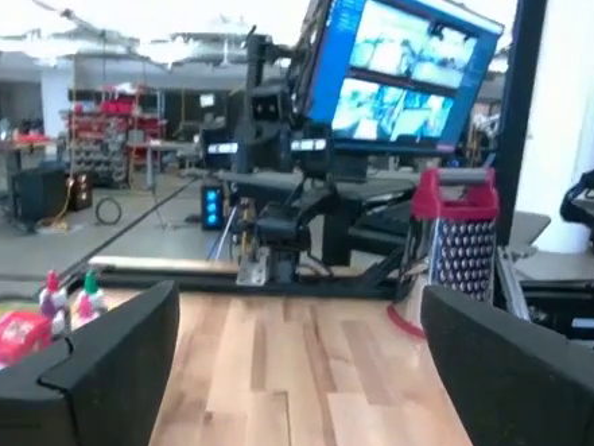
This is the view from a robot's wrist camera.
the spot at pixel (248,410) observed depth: 394mm
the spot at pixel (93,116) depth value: 4186mm
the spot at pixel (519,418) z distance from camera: 76mm
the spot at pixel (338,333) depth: 541mm
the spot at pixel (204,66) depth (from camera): 4444mm
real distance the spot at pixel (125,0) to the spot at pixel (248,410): 4737mm
